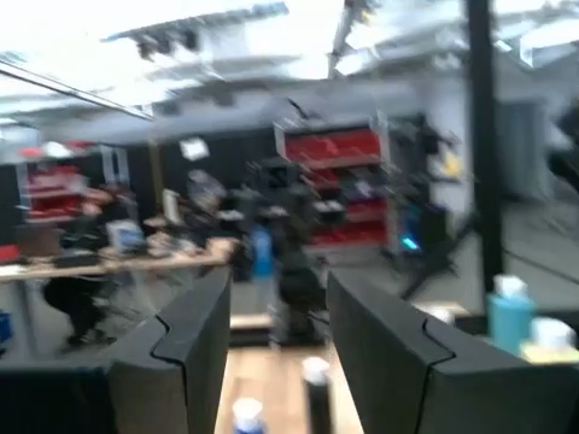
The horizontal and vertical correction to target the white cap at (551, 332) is 289 millimeters right and 176 millimeters down.
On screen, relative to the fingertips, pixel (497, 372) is lower.
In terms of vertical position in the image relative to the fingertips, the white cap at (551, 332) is further down.
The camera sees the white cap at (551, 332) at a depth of 378 millimeters.
